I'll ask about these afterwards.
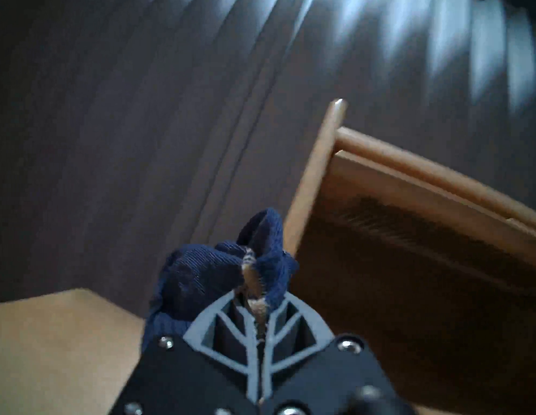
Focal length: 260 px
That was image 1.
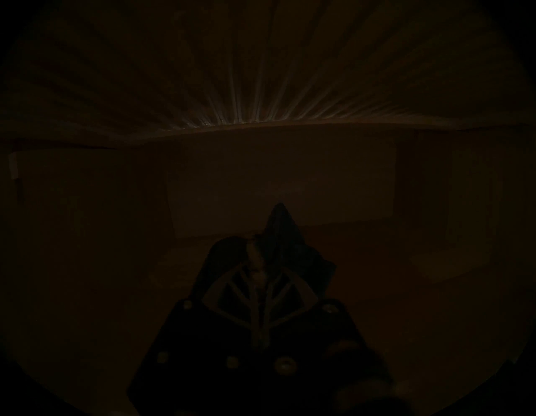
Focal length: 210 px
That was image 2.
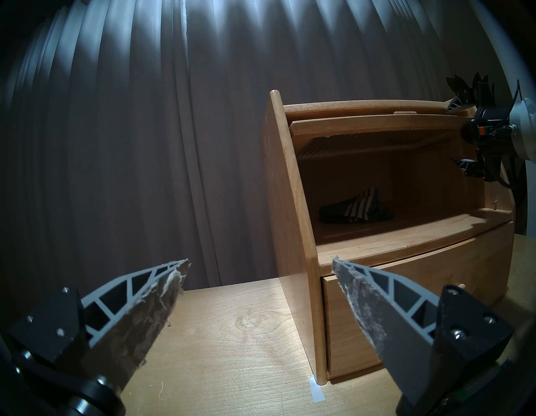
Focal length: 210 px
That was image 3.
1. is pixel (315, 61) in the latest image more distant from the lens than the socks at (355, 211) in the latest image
yes
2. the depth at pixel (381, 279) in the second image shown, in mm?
I'd estimate 180 mm.
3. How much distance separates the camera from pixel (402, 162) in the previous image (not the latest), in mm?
Roughly 318 mm from the viewpoint.
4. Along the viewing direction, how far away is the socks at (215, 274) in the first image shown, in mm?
124 mm.
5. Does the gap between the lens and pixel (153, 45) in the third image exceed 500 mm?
yes
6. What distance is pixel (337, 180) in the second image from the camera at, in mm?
326 mm from the camera.
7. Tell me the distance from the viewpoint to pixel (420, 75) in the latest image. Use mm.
Its depth is about 1212 mm.
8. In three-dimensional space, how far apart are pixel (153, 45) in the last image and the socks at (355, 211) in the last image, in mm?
approx 1421 mm
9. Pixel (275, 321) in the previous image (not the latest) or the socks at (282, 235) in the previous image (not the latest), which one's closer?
I'd say pixel (275, 321) in the previous image (not the latest).
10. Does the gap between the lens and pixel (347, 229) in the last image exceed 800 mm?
no
